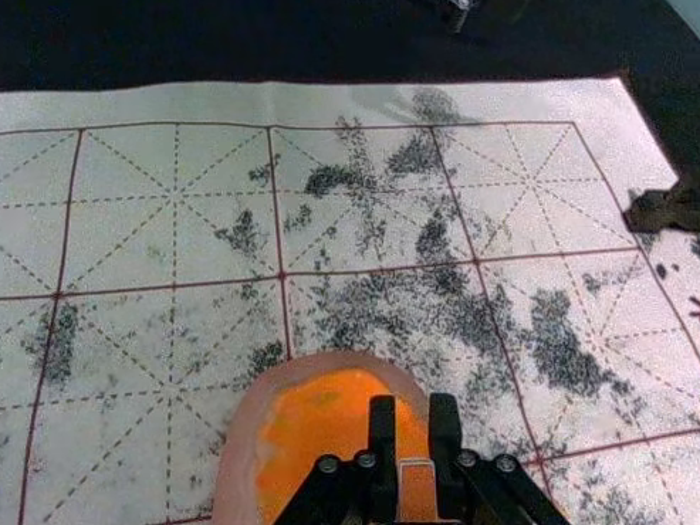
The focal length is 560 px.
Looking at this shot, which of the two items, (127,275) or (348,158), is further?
(348,158)

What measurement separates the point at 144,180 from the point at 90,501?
0.151 metres

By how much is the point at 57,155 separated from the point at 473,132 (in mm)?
232

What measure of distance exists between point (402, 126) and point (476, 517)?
0.239 metres

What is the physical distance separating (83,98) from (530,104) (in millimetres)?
271

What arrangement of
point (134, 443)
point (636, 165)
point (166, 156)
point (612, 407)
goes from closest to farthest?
point (134, 443)
point (612, 407)
point (166, 156)
point (636, 165)

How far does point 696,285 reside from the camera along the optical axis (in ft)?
0.939

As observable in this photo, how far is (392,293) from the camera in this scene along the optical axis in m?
0.270

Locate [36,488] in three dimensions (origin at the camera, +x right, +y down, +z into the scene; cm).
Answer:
(-11.3, 8.2, 21.3)

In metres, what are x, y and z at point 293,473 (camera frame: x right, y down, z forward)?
(-0.020, 0.077, 0.209)

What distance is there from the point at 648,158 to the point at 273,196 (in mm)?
234

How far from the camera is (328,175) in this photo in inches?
12.07

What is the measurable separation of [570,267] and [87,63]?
0.988ft

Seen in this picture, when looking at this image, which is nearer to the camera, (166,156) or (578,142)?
(166,156)

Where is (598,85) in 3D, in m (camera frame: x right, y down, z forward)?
(0.173, -0.123, 0.372)

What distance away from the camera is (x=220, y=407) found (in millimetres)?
234

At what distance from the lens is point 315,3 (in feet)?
1.279

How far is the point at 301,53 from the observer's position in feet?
1.176

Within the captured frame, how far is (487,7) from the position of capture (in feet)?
0.765

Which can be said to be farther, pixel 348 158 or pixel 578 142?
pixel 578 142

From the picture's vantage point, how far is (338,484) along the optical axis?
0.140 meters

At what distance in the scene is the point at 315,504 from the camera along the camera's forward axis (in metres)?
0.132

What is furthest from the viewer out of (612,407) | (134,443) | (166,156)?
(166,156)
